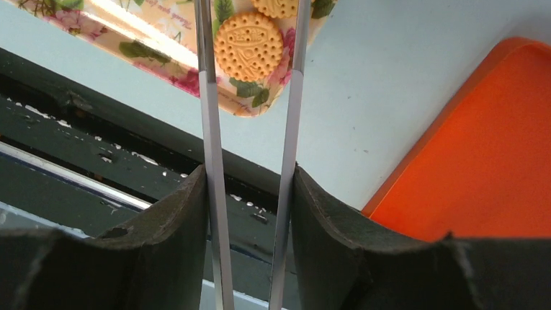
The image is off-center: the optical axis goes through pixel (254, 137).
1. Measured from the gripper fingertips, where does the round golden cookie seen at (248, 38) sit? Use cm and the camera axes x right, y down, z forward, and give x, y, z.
(-0.2, -8.4, 6.2)
